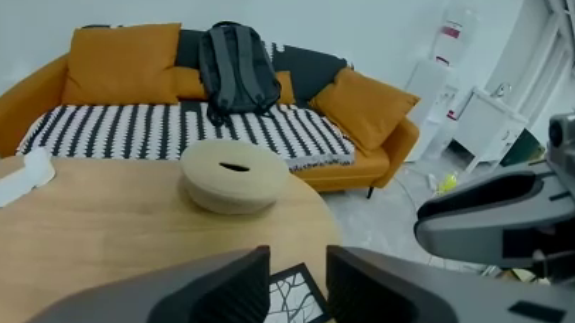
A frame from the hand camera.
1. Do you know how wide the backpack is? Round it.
32 cm
